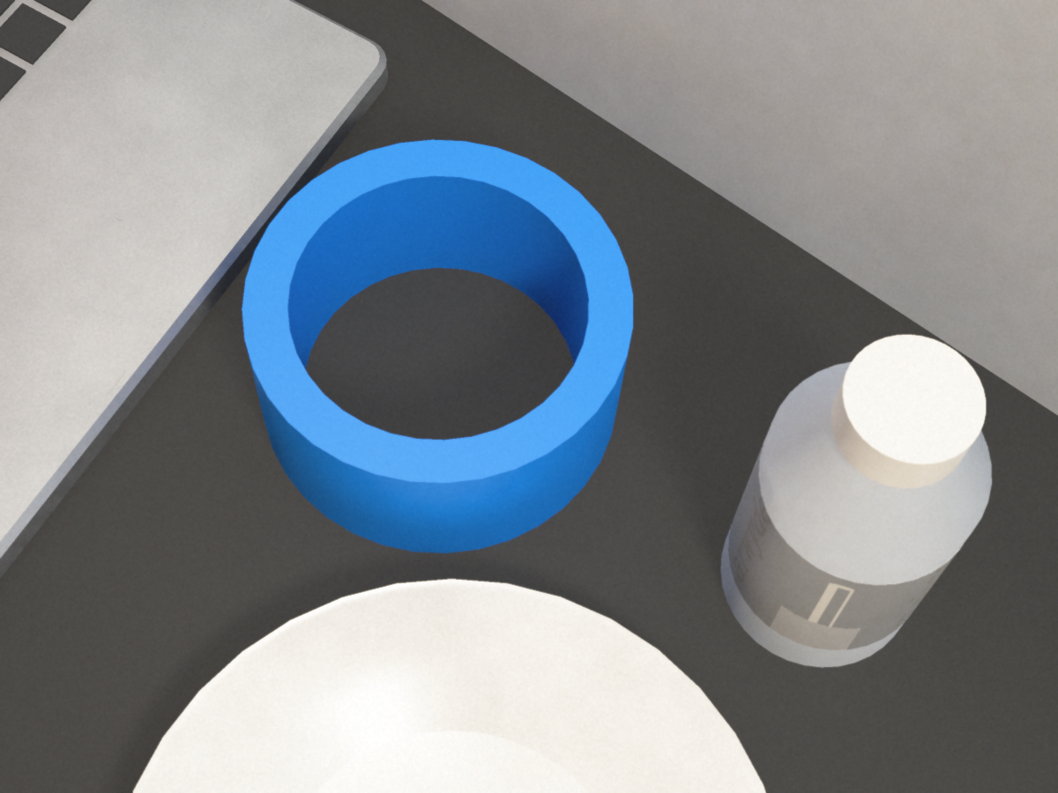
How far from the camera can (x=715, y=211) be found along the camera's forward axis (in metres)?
0.50

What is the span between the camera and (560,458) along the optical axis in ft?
1.39

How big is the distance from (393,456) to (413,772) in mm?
80

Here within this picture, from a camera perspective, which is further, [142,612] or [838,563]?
[142,612]

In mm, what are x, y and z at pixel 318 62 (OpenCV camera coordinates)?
(-62, -99, 506)

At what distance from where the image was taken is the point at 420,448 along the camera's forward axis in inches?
16.28

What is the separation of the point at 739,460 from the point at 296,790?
0.15 meters

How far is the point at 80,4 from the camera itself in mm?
511

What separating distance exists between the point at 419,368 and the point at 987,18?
0.593 feet

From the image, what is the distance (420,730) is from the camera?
428 mm

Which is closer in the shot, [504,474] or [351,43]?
[504,474]

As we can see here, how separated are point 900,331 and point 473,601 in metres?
0.15

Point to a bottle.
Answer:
(858, 501)

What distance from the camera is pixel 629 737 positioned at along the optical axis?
1.384 feet

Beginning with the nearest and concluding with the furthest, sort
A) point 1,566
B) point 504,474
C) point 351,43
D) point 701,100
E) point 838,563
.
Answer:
point 838,563
point 504,474
point 1,566
point 701,100
point 351,43

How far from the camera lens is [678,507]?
0.46m

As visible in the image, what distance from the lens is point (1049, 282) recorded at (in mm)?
436

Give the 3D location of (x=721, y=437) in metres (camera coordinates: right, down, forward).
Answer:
(0.053, 0.011, 0.471)
